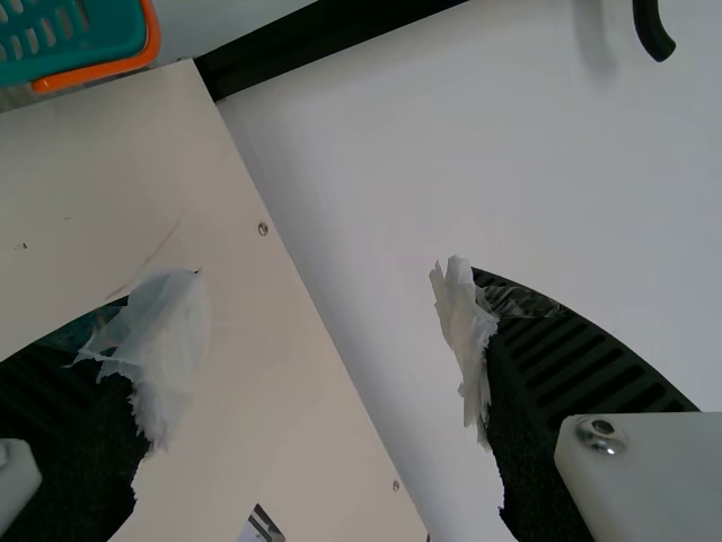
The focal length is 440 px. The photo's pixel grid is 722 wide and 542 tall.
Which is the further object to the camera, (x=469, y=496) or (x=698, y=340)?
(x=469, y=496)

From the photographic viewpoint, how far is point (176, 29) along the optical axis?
1.264 feet

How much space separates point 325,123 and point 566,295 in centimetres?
28.6

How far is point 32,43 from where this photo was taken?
0.824 feet

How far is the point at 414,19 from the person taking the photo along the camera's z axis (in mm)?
303

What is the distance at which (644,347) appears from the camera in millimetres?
445

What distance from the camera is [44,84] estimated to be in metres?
0.204

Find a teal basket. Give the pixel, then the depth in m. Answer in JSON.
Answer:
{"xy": [73, 38], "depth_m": 0.269}

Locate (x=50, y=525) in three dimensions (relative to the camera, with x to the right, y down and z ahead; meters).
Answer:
(-0.047, 0.039, 0.066)

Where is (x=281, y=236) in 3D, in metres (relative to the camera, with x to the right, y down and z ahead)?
(-0.086, -0.030, 0.477)

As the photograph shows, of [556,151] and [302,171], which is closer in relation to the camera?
[556,151]

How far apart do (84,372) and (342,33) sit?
0.982 ft

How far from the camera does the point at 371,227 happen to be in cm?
44.6

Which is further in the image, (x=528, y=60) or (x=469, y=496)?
(x=469, y=496)

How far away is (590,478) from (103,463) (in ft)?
0.262

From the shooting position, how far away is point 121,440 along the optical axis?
8.3 cm

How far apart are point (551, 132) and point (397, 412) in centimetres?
41.1

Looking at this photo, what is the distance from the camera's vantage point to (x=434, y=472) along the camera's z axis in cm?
64.7
